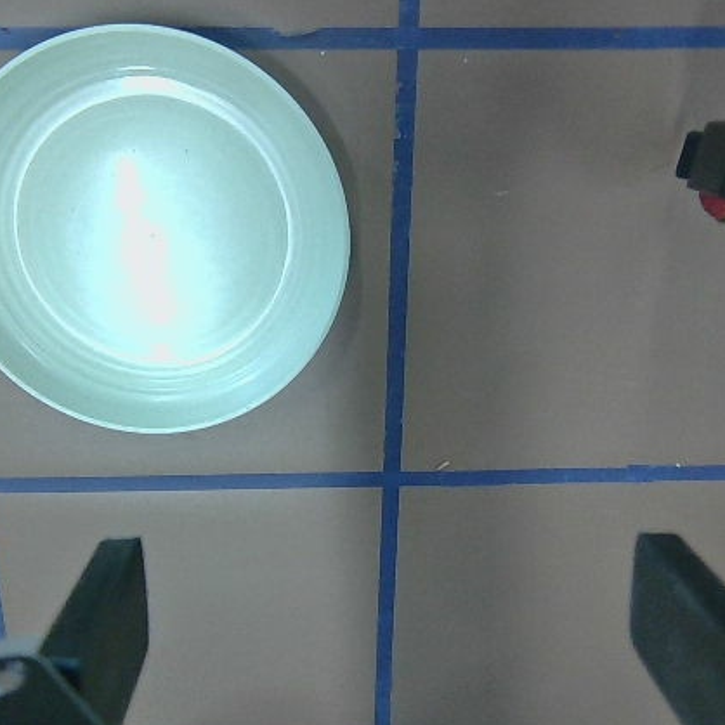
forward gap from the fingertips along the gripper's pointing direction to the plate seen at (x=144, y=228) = 25.9cm
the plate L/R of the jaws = Left
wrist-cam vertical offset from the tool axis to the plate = 4.9cm up
